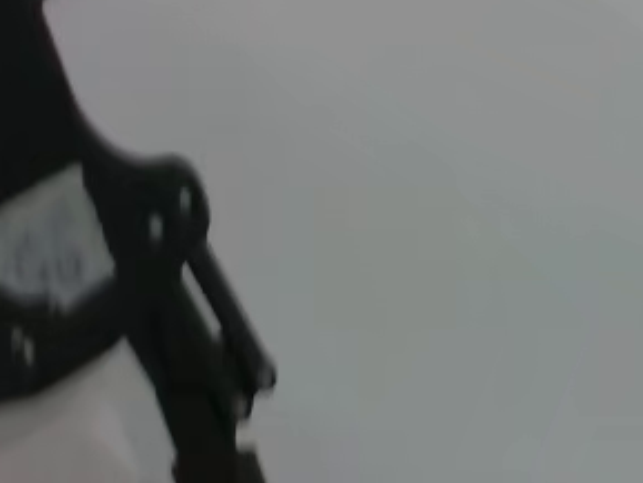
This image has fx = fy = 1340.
**Question:** I'd like the distance from the camera to pixel 437,139. [mm] Digits only.
**Answer:** 411

**Question:** I'm checking: pixel 83,94 further than 760 mm from the camera? Reply YES or NO.
**Answer:** NO

**Question:** Compare the depth of pixel 555,165 and pixel 272,281. Which is farther?
**Answer:** pixel 555,165

**Question:** From the camera's point of view, is pixel 103,426 or pixel 54,328 farther away?
**Answer:** pixel 103,426

**Question:** Range to pixel 221,3, in mm? Digits only.
**Answer:** 382

**Question:** Straight-line distance, pixel 272,281 to pixel 221,3, in mm? Digits only.
**Answer:** 85

**Question:** How distant is pixel 83,94 from pixel 103,426, in mm? Digits only.
**Answer:** 87

